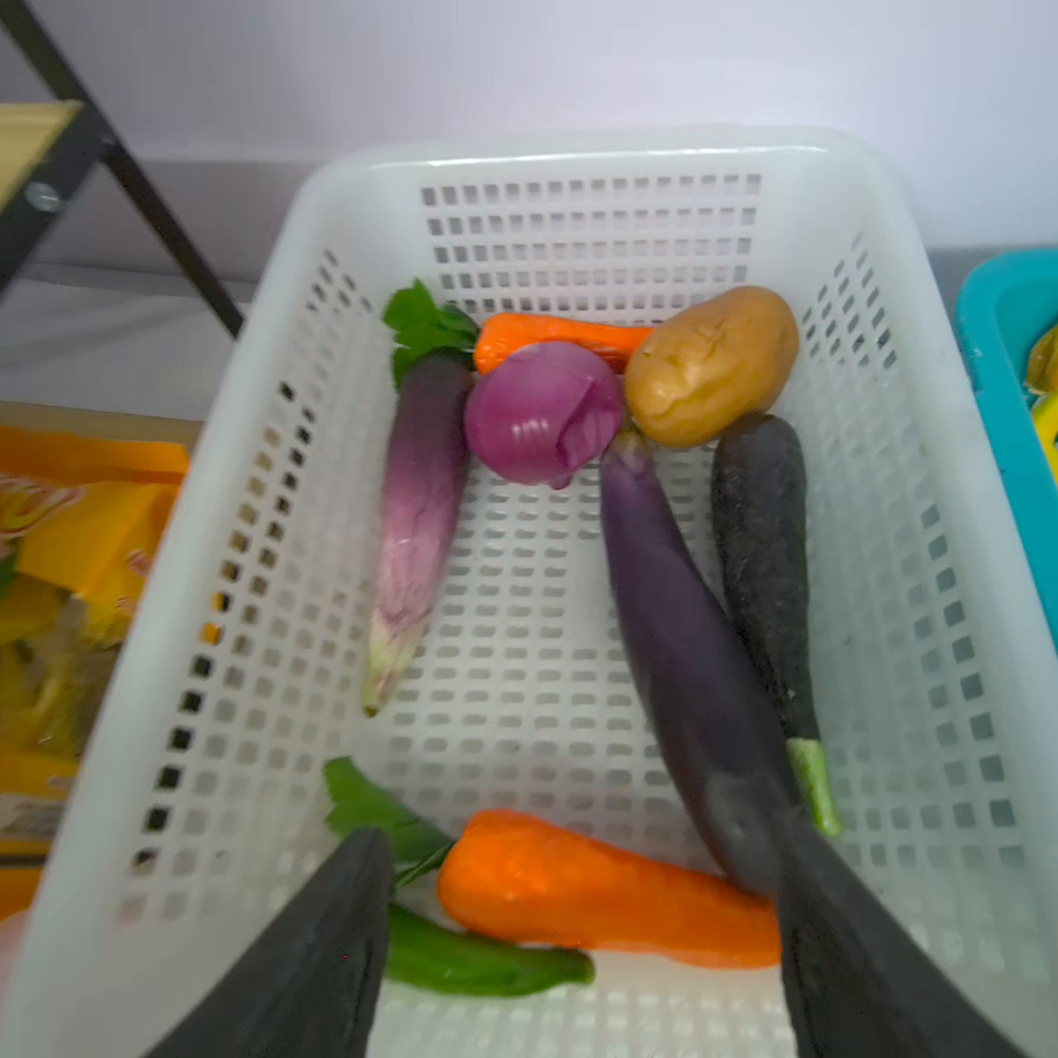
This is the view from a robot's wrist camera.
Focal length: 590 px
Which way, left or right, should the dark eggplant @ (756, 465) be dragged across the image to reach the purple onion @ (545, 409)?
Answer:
Left
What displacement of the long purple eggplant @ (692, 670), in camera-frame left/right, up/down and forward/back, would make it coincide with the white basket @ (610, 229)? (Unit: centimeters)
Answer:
Left 2.5 cm, up 18.6 cm, forward 8.0 cm
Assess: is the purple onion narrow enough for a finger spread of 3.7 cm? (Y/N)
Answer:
N
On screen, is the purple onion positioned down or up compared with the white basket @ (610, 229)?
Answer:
Down
